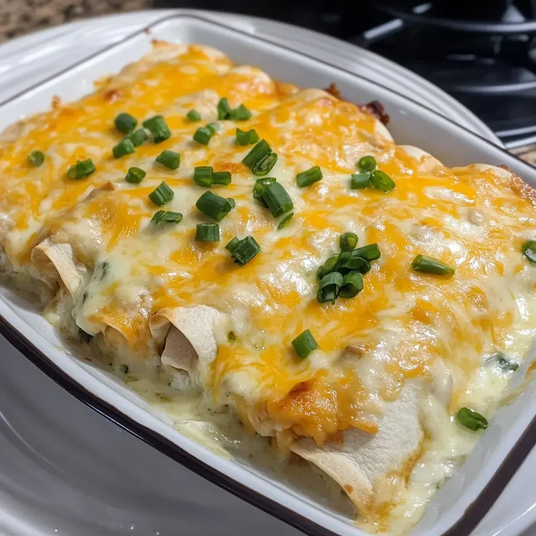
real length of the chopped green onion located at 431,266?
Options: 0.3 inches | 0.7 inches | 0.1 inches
0.7 inches
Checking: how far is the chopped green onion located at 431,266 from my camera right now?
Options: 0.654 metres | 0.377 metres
0.377 metres
